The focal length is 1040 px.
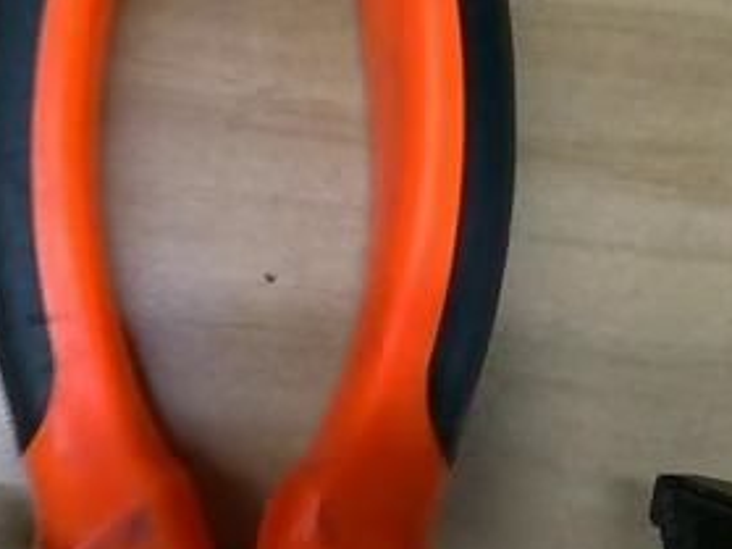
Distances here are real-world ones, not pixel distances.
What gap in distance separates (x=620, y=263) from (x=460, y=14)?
36 millimetres

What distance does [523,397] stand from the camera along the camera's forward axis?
119 millimetres

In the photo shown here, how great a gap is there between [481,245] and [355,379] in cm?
1.7

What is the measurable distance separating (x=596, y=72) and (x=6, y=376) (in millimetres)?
76

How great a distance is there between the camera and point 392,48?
107 mm

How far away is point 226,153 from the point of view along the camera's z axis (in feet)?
0.382

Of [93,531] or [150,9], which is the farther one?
[150,9]

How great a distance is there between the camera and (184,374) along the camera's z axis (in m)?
0.110

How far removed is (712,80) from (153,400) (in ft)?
0.242

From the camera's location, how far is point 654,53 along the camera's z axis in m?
0.129

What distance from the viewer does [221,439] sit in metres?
0.110

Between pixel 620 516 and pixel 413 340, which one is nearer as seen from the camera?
pixel 413 340

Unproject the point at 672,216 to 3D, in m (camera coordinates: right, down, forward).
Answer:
(0.034, -0.006, 0.126)

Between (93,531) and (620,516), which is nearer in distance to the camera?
(93,531)

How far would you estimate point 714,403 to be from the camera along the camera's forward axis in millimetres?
123

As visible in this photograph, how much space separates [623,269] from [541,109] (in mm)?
20

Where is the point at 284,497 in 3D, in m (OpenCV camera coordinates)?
(-0.008, 0.021, 0.095)

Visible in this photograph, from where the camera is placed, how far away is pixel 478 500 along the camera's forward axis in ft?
0.381

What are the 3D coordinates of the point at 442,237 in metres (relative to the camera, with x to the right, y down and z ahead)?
(0.007, -0.003, 0.101)

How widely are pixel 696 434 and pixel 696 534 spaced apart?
0.028 metres

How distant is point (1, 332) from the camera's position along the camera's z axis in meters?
0.094
